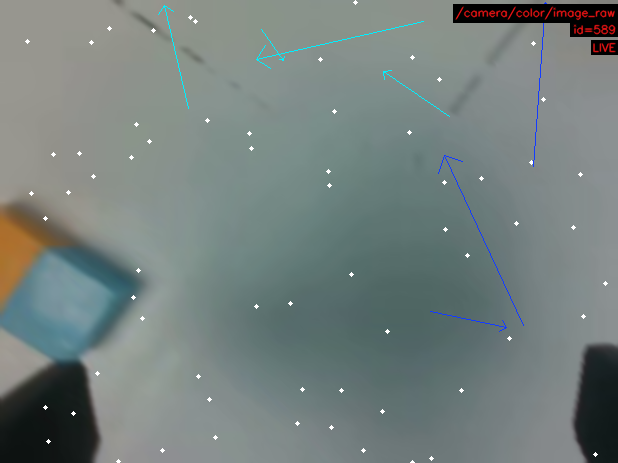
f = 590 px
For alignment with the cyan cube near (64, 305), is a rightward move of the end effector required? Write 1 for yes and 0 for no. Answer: 0
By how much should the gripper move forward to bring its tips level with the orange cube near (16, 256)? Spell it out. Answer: fifteen centimetres
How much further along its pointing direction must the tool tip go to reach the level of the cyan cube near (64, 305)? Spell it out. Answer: fifteen centimetres
